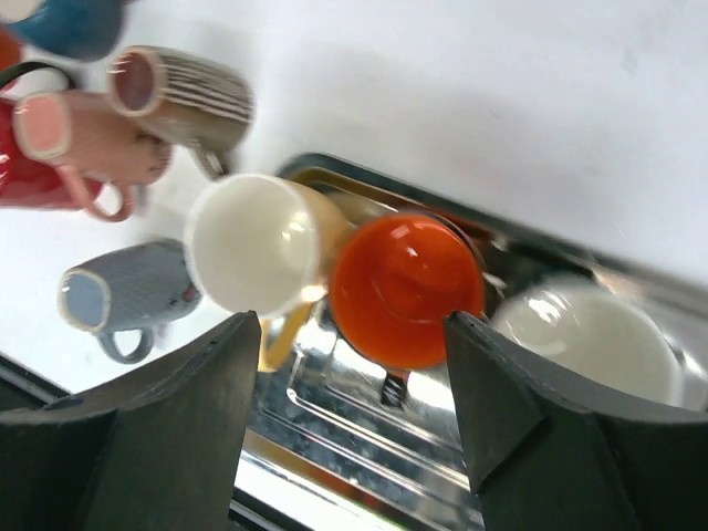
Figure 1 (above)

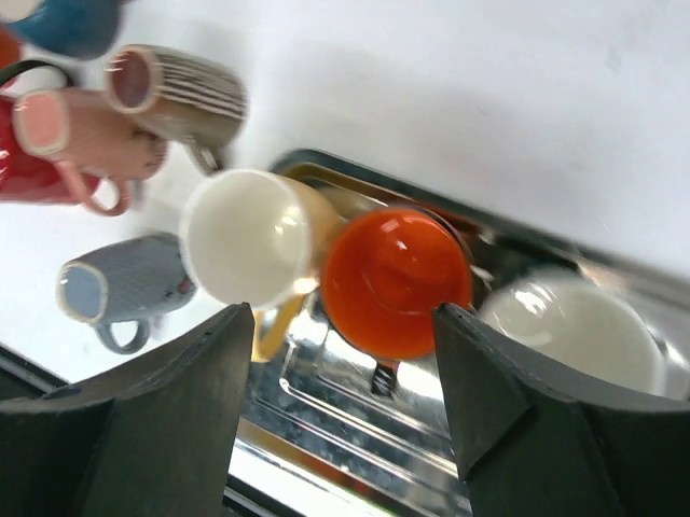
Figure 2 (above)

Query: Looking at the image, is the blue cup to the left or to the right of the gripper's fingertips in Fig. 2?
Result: left
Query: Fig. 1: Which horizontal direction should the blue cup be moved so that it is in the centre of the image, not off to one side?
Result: right
